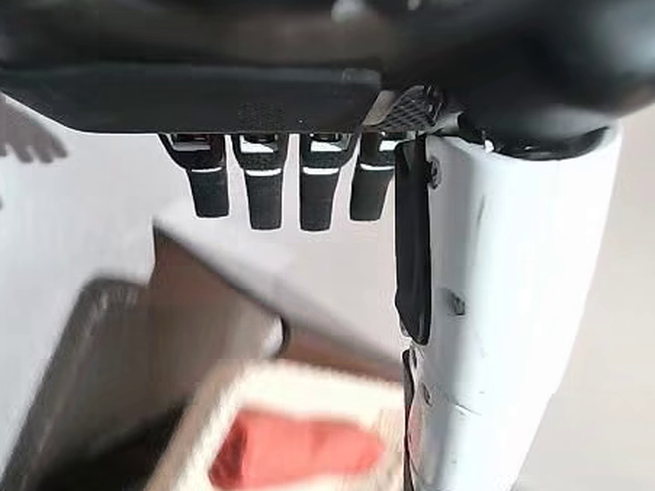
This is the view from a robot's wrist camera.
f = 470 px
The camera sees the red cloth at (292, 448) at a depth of 16.6 in.
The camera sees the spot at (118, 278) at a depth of 25.7 in.
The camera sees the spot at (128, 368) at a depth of 27.1 in.
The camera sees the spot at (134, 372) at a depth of 27.4 in.
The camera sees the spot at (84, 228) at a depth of 23.7 in.
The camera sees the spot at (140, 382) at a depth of 27.8 in.
